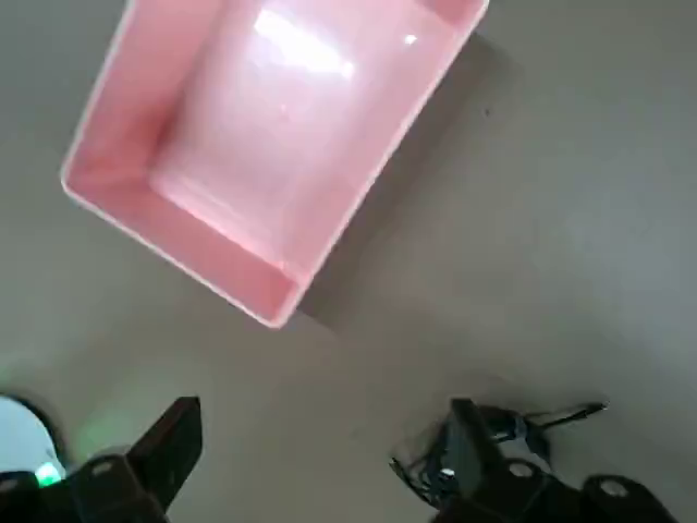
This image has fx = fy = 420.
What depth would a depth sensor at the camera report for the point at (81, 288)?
51.7 cm
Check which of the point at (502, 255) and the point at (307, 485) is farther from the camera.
the point at (307, 485)
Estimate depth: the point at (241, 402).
52.4 cm
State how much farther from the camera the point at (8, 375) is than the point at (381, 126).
15.7 cm
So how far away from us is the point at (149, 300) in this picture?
50.6 cm
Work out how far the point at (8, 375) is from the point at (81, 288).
19.0 cm
